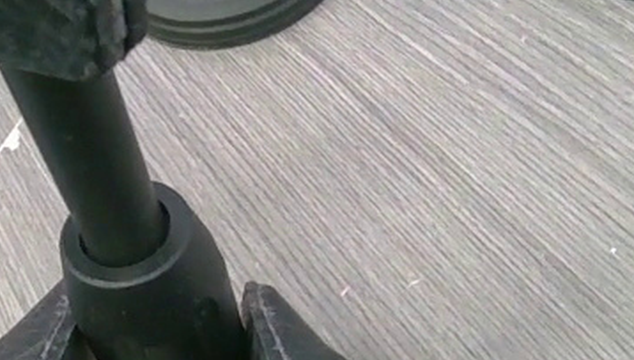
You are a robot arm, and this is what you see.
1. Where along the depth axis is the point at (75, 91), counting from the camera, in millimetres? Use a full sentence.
Along the camera's viewing axis, the point at (75, 91) is 83 millimetres out.
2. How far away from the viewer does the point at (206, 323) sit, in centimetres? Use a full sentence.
Looking through the camera, the point at (206, 323) is about 11.6 centimetres away.
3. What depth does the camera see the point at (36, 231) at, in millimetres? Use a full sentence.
From where the picture was taken, the point at (36, 231) is about 295 millimetres away.
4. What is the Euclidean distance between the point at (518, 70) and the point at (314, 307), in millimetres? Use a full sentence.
The estimated distance from the point at (314, 307) to the point at (518, 70) is 123 millimetres.
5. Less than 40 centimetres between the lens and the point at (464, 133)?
Yes
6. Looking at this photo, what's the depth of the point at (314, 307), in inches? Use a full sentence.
The point at (314, 307) sits 10.3 inches from the camera.
